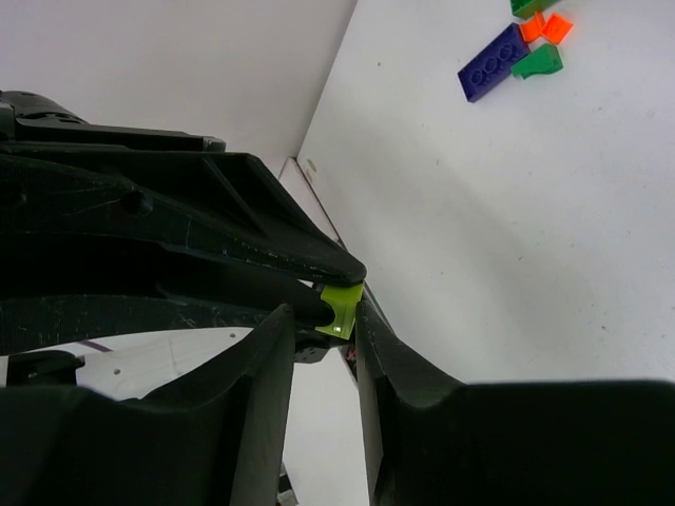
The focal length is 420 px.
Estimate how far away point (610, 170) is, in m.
0.297
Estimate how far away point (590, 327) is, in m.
0.320
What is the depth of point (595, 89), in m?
0.299
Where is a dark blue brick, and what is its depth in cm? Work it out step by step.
Location: (488, 69)
Edges: (464, 91), (522, 38)
Size in pixels = √((522 − 464)² + (91 − 38)²) = 79 px
Actual size ≈ 6.4 cm
Depth = focal length × actual size ÷ size in pixels = 420 × 6.4 ÷ 79 = 34.0 cm
